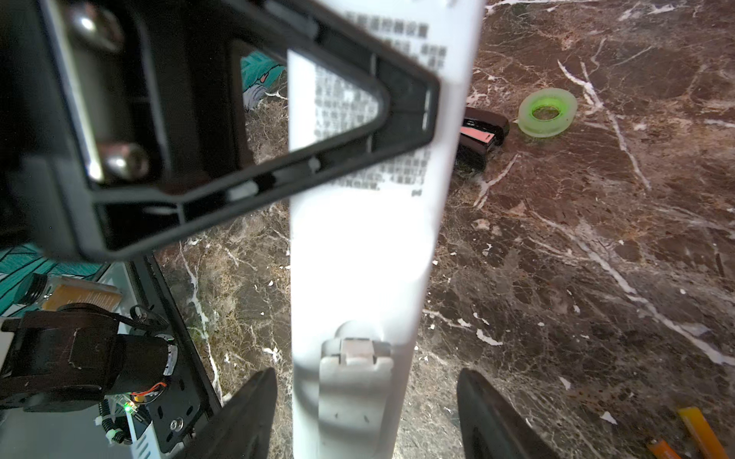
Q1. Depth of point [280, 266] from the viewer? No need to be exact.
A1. 34 cm.

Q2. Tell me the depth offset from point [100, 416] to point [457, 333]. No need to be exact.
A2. -13 cm.

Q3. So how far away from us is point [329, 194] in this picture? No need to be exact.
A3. 7 cm.

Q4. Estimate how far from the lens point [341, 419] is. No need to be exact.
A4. 10 cm.

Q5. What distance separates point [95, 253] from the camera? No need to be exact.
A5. 5 cm.

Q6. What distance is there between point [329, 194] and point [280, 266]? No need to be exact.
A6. 29 cm.

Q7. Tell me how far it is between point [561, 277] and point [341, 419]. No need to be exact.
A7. 22 cm.

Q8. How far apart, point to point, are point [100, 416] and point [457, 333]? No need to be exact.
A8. 50 cm.

